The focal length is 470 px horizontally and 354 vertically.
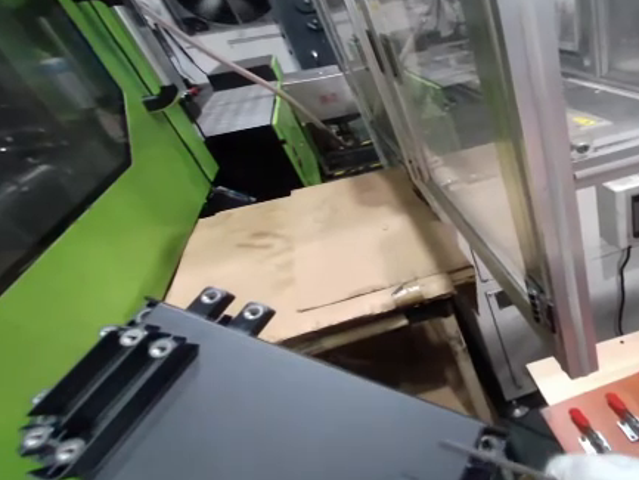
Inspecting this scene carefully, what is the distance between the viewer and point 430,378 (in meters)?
1.363

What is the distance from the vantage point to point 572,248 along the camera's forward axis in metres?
0.313

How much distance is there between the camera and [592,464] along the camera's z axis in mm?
209

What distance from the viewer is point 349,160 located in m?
3.547

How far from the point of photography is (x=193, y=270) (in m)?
1.030

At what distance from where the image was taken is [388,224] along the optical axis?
0.924 m

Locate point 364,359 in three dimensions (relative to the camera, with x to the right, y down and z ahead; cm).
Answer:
(15.3, 46.4, 153.5)

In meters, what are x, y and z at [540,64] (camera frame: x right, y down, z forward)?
(0.116, -0.124, 0.215)

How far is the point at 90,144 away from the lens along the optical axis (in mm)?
1430

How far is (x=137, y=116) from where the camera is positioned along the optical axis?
1.161 meters

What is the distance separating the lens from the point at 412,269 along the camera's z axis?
0.774 meters

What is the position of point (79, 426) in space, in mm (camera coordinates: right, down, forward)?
(-93, 100, 261)
